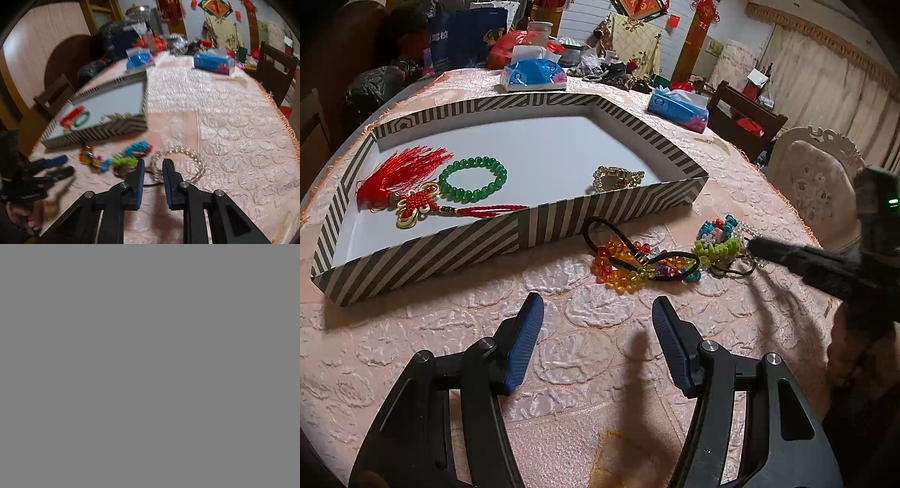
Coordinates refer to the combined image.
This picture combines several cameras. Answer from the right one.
### what depth is the green-and-blue beaded ornament at (720, 236) at
Report lengths in cm. Use a full sentence.
The distance between the lens and the green-and-blue beaded ornament at (720, 236) is 17.7 cm.

### How long would a straight line from the green-and-blue beaded ornament at (720, 236) to the point at (506, 125) be? Report lengths in cm. Use a full sentence.
The point at (506, 125) lies at a distance from the green-and-blue beaded ornament at (720, 236) of about 27.4 cm.

### How far back from the lens is the point at (707, 199)? Report lengths in cm. Use a full sentence.
Looking through the camera, the point at (707, 199) is about 24.3 cm away.

### Estimate the distance from the camera to the point at (683, 423). Report lengths in cm. Use a full sentence.
The estimated depth of the point at (683, 423) from the camera is 9.4 cm.

